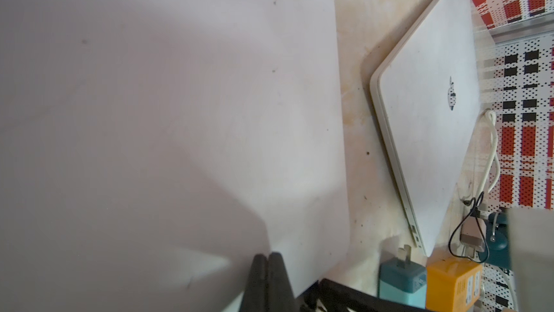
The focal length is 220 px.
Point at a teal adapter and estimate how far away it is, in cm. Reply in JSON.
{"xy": [402, 279], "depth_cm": 18.5}
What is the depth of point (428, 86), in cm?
22.2
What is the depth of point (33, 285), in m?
0.057
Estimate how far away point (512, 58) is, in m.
0.562
